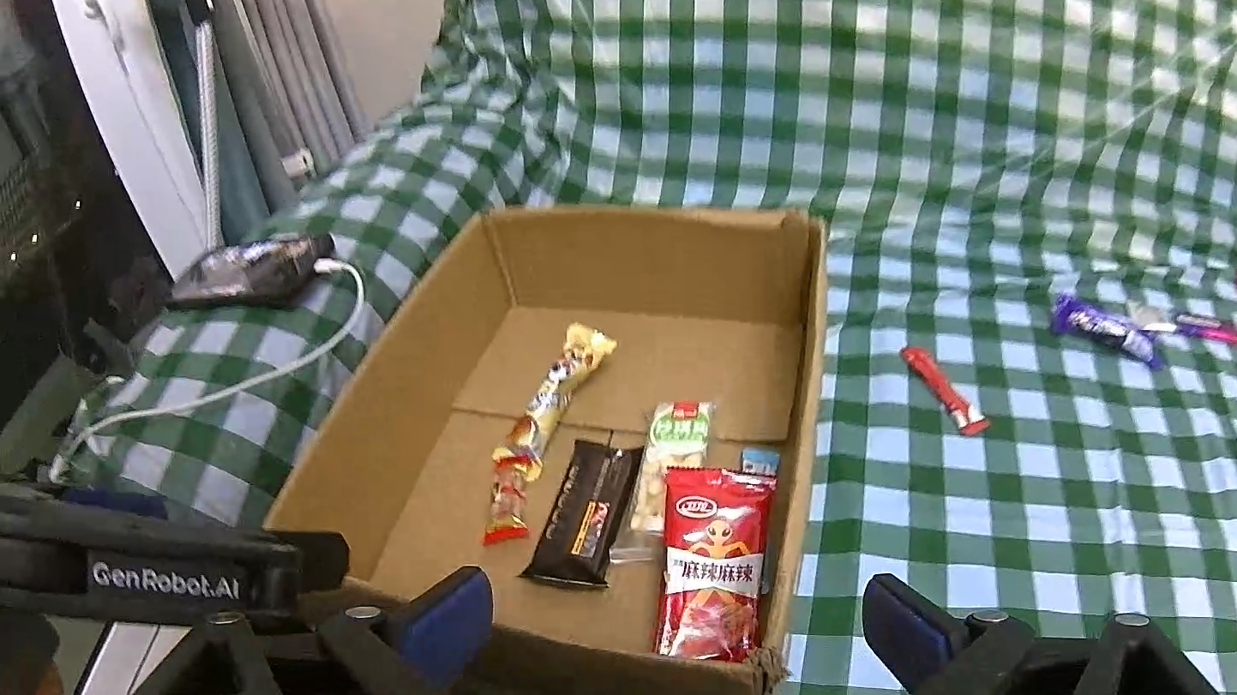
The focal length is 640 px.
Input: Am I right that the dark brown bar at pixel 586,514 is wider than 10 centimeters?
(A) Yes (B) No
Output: (B)
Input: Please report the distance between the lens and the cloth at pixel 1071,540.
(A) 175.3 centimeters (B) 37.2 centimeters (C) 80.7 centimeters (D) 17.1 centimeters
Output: (B)
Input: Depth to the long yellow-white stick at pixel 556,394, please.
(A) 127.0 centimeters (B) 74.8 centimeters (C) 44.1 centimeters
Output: (C)
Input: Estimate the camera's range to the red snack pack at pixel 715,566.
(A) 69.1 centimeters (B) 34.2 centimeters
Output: (B)
